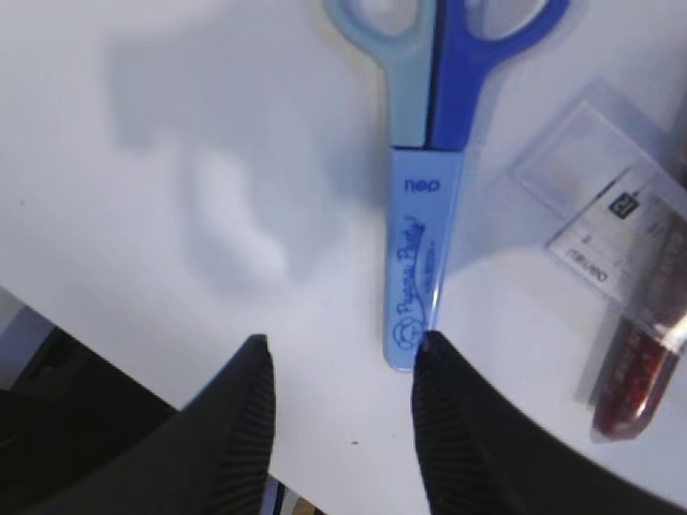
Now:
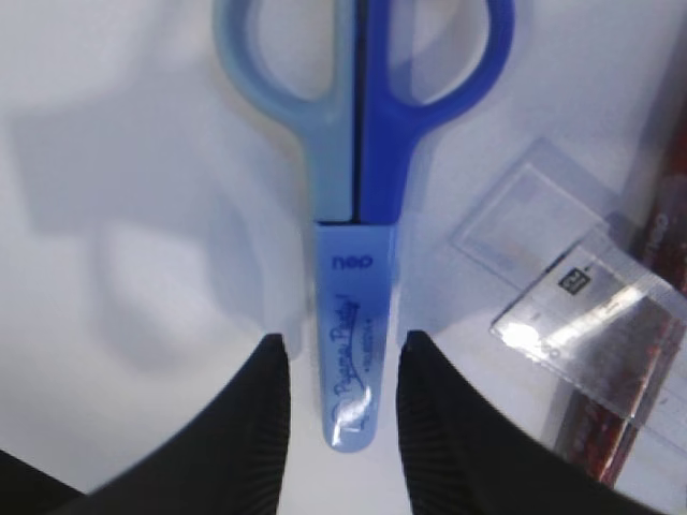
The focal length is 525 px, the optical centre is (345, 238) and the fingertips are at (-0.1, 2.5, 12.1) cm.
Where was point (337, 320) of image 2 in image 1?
[404, 240]
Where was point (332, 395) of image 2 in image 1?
[394, 314]
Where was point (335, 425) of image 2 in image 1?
[395, 344]
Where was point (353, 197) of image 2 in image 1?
[427, 125]
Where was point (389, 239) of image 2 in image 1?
[456, 166]
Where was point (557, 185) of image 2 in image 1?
[610, 122]
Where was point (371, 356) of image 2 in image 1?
[432, 278]
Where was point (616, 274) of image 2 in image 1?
[663, 198]
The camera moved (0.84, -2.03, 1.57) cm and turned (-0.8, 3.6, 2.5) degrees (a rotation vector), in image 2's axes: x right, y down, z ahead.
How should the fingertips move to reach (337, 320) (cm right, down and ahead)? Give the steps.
In image 1: (404, 240)
Lens distortion: small
Without the rotation = (404, 240) rotated by (0.8, -3.6, -2.5) degrees = (371, 231)
Parallax in y = 231 - 320 = -89 px
Pixels from centre = 231 - 238 = -7 px
Depth = (focal length * move down - pixels from centre * move ahead) / parallax = (525 * (-2.03) - (-7) * 1.57) / (-89) = (-1065.75 - (-10.99)) / (-89) = -1054.76 / (-89) = 11.9 cm
Right of the camera = (x - centre x) * depth / focal length = (337 - 345) * 11.9 / 525 = -0.2 cm
Down from the camera = (y - centre y) * depth / focal length = (320 - 238) * 11.9 / 525 = 1.9 cm
Offset = (right, down, depth) - fingertips = (-0.2, 1.9, 11.9) - (-0.1, 2.5, 12.1) = (-0.1, -0.6, -0.2) cm
Between the fingers? yes
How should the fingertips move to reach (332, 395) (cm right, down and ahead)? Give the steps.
In image 1: (394, 314)
Lens distortion: small
Without the rotation = (394, 314) rotated by (0.8, -3.6, -2.5) degrees = (364, 305)
Parallax in y = 305 - 395 = -90 px
Pixels from centre = 305 - 238 = 67 px
Depth = (focal length * move down - pixels from centre * move ahead) / parallax = (525 * (-2.03) - 67 * 1.57) / (-90) = (-1065.75 - 105.19) / (-90) = -1170.94 / (-90) = 13.0 cm
Right of the camera = (x - centre x) * depth / focal length = (332 - 345) * 13.0 / 525 = -0.3 cm
Down from the camera = (y - centre y) * depth / focal length = (395 - 238) * 13.0 / 525 = 3.9 cm
Offset = (right, down, depth) - fingertips = (-0.3, 3.9, 13.0) - (-0.1, 2.5, 12.1) = (-0.2, 1.4, 0.9) cm
Between the fingers? maybe
